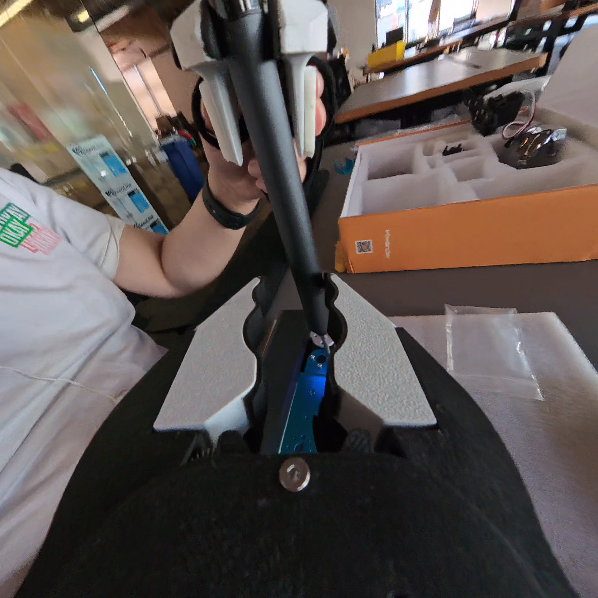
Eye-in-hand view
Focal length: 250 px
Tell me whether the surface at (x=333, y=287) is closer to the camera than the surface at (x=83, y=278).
Yes
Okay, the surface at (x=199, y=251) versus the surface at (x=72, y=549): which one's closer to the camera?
The surface at (x=72, y=549)
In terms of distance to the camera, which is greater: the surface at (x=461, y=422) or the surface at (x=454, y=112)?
The surface at (x=454, y=112)
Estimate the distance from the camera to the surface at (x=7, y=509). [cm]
20.3 centimeters
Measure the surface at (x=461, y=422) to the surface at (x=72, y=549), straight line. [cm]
8.4 centimeters
